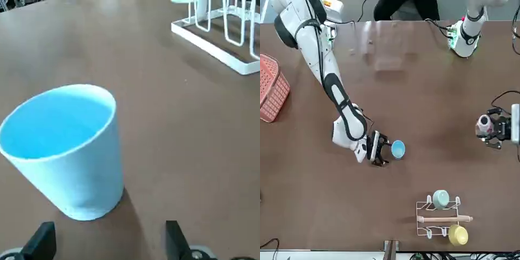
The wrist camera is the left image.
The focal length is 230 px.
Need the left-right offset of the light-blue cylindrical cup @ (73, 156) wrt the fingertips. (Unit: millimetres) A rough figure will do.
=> 18 mm left.
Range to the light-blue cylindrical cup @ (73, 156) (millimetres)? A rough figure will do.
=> 121 mm.
